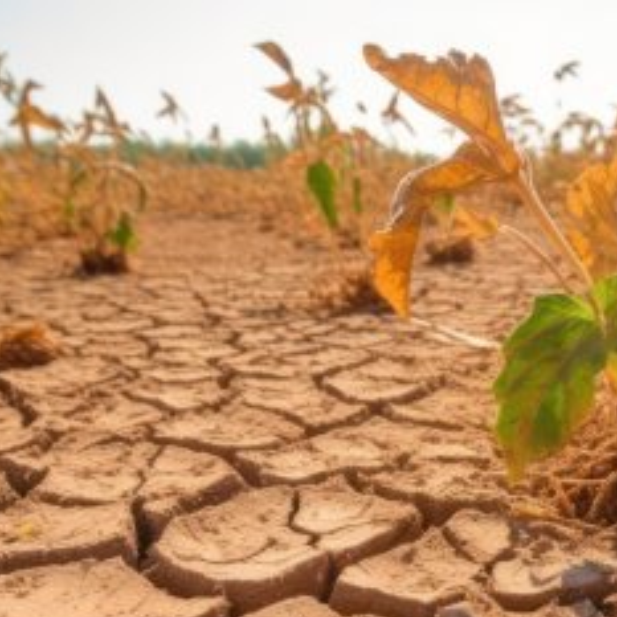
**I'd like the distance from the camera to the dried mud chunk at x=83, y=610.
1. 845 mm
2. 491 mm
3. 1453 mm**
2

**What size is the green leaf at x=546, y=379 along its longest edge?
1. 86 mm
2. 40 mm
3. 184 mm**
1

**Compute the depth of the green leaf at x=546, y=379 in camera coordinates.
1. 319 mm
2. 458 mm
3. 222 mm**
2

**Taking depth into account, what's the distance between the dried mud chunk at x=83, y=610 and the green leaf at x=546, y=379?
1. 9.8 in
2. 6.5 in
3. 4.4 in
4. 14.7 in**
1

